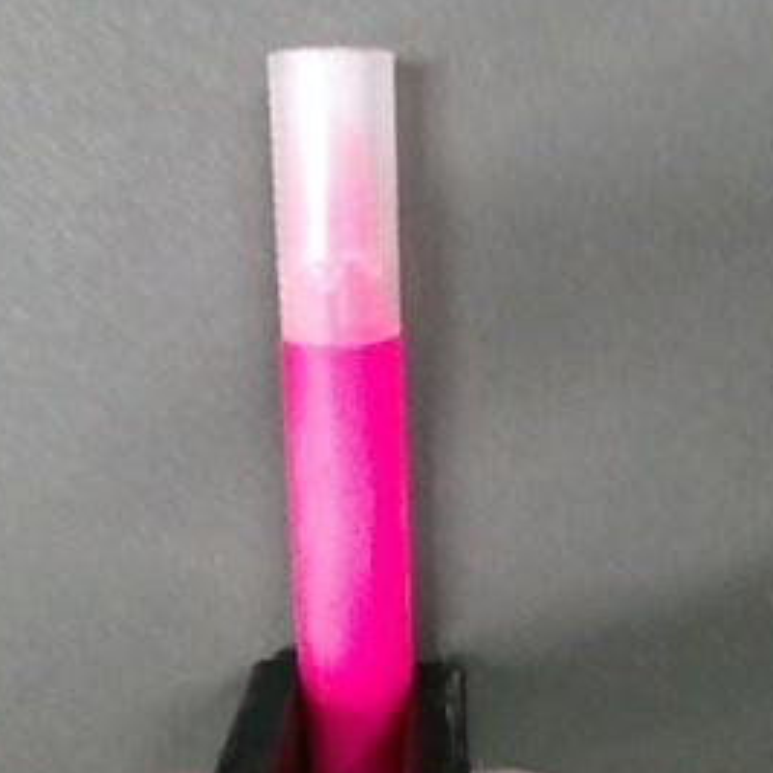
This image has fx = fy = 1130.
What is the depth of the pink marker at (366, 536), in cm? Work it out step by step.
Physical size ≈ 1.6 cm
Edges: (289, 540), (411, 535)
Size in pixels = √((411 − 289)² + (540 − 535)²) = 122 px
Depth = focal length × physical size / size in pixels = 1130 × 1.6 / 122 = 14.8 cm
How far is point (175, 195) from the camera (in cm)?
15.2
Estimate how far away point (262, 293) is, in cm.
15.4
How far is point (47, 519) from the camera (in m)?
0.16
